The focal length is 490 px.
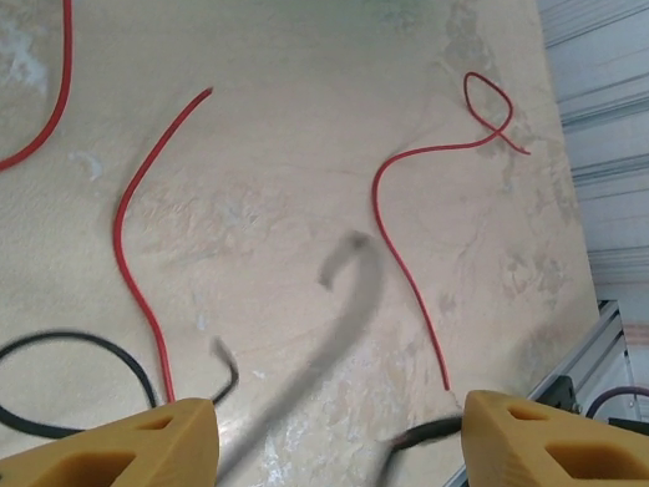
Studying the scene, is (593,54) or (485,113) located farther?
(593,54)

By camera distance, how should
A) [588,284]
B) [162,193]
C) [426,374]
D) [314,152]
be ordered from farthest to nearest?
1. [588,284]
2. [426,374]
3. [314,152]
4. [162,193]

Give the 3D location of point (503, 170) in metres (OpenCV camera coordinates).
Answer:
(0.175, -0.072, 0.469)

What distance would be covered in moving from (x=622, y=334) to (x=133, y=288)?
668 mm

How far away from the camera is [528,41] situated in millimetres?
545

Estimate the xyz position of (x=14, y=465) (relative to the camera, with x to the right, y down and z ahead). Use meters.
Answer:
(-0.043, 0.031, 0.068)

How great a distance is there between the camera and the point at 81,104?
0.210m

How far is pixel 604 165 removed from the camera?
24.65 inches

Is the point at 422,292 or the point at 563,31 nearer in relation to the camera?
the point at 422,292

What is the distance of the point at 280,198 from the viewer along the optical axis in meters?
0.279

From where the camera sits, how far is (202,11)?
10.05 inches

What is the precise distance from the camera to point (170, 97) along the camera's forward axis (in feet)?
0.782

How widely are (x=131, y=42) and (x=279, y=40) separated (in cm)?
9.4

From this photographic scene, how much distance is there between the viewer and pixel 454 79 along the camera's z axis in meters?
0.423

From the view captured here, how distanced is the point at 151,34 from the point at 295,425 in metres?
0.217

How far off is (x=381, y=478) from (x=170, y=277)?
19.2cm

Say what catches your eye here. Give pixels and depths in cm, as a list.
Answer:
- table [287,91]: 29.0 cm

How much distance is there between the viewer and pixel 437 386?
0.362 metres
